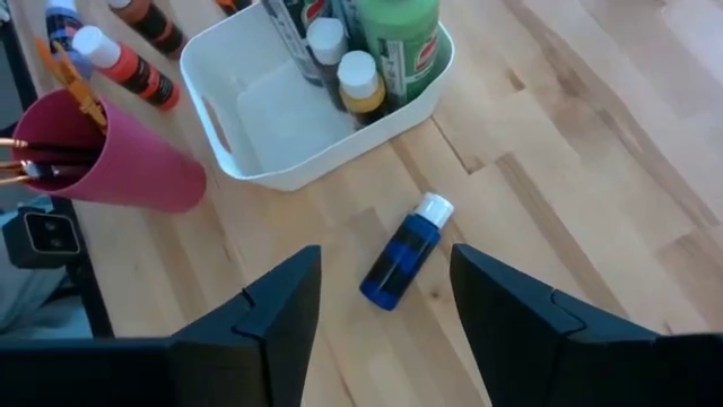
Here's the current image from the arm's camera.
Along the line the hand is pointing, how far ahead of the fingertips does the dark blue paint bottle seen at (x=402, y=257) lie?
~16.0cm
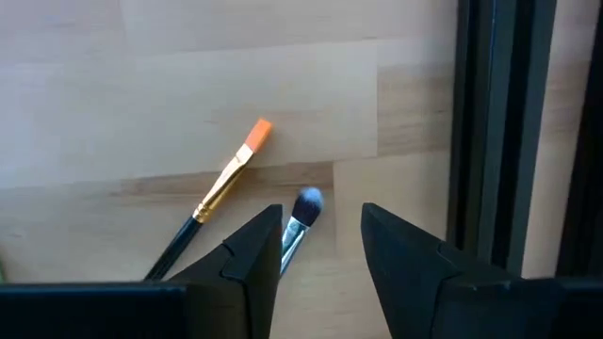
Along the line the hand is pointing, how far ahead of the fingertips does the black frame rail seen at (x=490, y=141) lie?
~0.8cm
